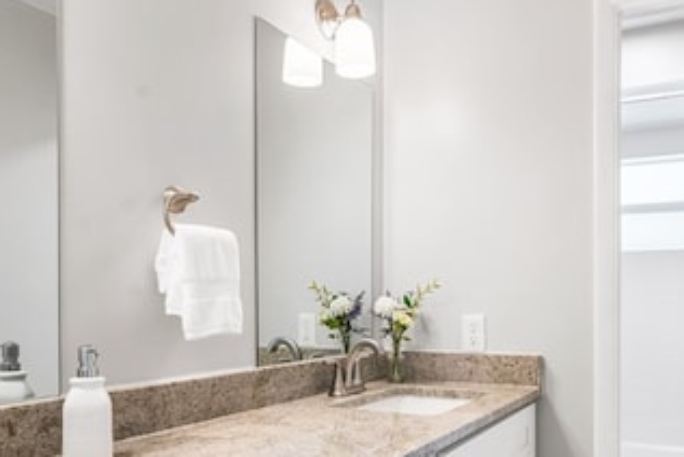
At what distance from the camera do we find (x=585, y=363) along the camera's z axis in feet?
6.22

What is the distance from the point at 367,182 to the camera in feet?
7.48

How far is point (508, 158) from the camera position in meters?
2.11

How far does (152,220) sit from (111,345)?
0.29 meters

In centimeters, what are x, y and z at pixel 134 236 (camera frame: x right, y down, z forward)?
(-43, 2, 140)

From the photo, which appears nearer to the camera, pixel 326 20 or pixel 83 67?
pixel 83 67

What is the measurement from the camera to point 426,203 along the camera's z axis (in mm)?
2258

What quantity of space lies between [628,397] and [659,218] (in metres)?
1.05

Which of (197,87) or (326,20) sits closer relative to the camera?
(197,87)

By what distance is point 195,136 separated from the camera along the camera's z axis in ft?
5.19

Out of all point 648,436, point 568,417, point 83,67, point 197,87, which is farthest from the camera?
point 648,436

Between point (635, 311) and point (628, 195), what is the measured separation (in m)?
0.68

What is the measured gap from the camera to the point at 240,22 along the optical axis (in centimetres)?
176

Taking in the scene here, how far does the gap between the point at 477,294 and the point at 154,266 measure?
3.66ft

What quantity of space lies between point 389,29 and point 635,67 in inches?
46.7

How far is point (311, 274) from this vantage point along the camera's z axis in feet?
6.45

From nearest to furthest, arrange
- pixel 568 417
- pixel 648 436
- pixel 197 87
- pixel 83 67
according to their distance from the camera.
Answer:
pixel 83 67 < pixel 197 87 < pixel 568 417 < pixel 648 436

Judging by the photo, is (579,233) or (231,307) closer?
(231,307)

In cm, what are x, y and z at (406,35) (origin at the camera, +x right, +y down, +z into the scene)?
(24, -69, 238)

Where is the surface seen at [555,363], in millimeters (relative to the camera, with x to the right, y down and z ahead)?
(691, 436, 1950)

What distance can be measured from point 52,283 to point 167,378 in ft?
1.13

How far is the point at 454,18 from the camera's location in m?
2.28

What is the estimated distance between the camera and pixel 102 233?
4.38ft
